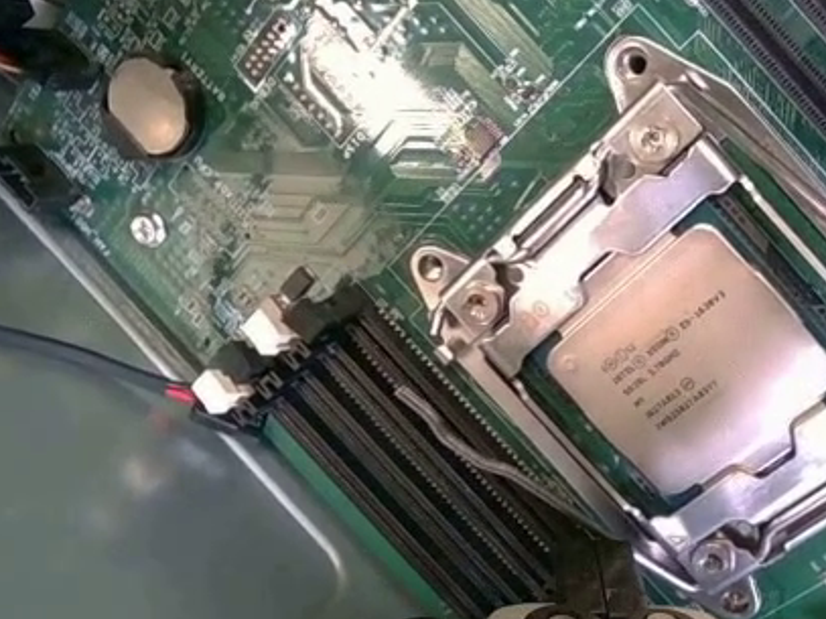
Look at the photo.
How wide does the cpu at (697, 364) measure in inches? Format: JSON
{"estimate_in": 1.8}

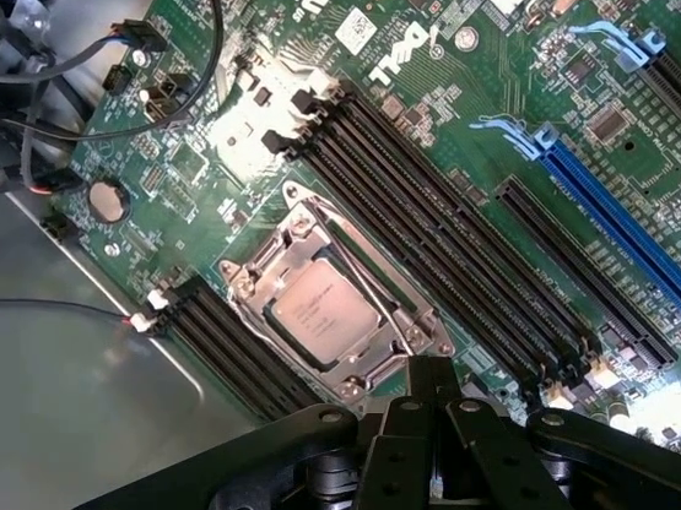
How wide does the silver-grey square cpu at (322, 308) measure in inches? Format: JSON
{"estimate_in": 1.5}

